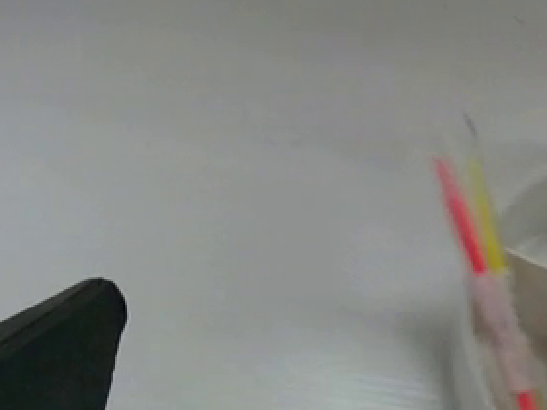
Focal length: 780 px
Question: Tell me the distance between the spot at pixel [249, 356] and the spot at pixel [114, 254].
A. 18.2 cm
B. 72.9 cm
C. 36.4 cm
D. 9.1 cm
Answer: D

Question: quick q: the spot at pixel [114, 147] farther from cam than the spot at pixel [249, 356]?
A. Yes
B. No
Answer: A

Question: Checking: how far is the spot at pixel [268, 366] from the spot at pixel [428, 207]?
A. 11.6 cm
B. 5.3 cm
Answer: A

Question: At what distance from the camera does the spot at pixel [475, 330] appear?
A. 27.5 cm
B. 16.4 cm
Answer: A

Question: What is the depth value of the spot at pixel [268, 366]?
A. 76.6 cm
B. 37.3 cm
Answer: B

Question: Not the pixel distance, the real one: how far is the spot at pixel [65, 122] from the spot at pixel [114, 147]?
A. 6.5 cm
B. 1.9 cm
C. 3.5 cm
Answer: C

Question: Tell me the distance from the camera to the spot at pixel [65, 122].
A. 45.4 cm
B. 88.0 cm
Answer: A

